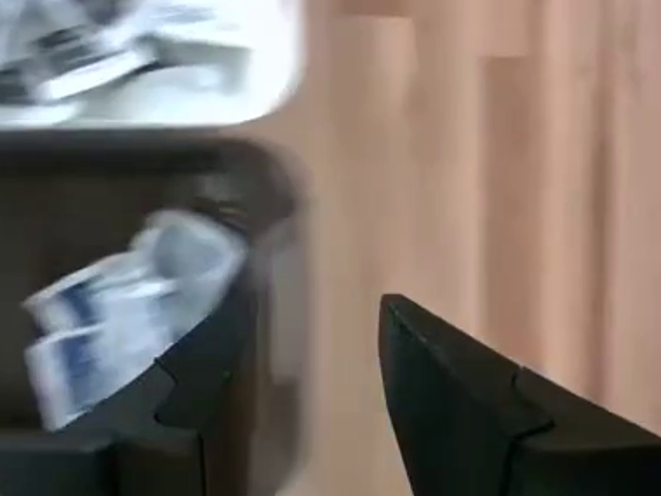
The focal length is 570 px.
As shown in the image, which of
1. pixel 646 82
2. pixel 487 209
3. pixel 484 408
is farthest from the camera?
pixel 646 82

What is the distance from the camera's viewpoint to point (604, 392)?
0.359 meters

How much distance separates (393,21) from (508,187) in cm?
11.2

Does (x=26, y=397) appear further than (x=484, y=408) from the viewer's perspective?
Yes

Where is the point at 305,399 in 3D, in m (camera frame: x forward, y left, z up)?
(0.298, 0.014, -0.079)

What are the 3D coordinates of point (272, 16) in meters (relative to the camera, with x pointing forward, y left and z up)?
(0.210, 0.022, 0.088)

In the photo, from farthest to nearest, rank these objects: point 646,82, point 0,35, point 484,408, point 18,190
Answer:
point 646,82
point 18,190
point 0,35
point 484,408

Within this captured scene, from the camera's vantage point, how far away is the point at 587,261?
347 mm

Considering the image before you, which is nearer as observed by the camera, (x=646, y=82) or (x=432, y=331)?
(x=432, y=331)

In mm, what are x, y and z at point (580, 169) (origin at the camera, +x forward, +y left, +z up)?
(340, -144, 46)

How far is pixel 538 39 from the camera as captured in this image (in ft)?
1.063

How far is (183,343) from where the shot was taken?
81mm

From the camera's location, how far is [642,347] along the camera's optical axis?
1.197 feet

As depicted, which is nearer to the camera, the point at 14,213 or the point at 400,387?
the point at 400,387

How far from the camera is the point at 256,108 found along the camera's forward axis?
198 mm

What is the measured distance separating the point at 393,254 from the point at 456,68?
0.107 m

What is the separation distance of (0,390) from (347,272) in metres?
0.176

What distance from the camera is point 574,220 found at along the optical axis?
1.121 ft

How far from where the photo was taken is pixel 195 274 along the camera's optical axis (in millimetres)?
266

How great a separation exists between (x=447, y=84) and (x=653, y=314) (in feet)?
0.638

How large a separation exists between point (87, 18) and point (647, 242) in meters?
0.336

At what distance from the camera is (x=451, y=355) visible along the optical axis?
81mm

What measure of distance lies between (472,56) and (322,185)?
0.111 meters
